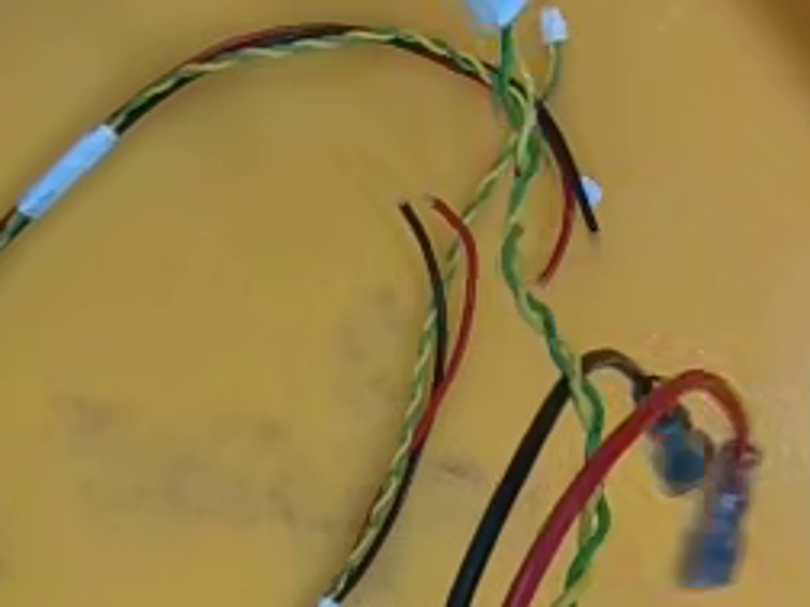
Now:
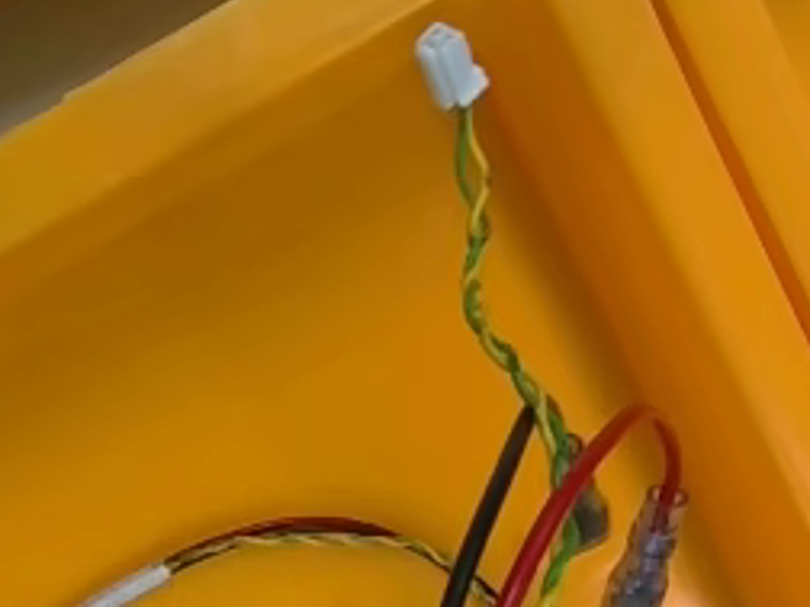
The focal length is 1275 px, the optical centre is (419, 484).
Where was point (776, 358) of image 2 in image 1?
out of view
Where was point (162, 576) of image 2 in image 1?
[107, 140]
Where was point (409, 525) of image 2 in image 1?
[391, 11]
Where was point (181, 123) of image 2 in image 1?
out of view
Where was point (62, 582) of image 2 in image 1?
out of view
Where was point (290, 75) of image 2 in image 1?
out of view
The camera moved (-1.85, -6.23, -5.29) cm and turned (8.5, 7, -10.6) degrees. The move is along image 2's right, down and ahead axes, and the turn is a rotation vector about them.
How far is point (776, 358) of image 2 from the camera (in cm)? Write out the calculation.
In image 1: out of view, so can't triangulate
Depth ~ 22.7 cm
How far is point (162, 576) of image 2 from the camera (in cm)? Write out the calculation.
In image 1: (107, 140)
Lens distortion: small
Without the rotation = (107, 140) rotated by (-8.5, -7, 10.6) degrees = (2, 262)
Shift in y = 262 - 576 = -314 px
Pixels from centre = 262 - 484 = -222 px
Depth = (focal length * move down - pixels from centre * move ahead) / shift = (1275 * (-6.23) - (-222) * (-5.29)) / (-314) = (-7943.25 - 1174.38) / (-314) = -9117.63 / (-314) = 29.0 cm
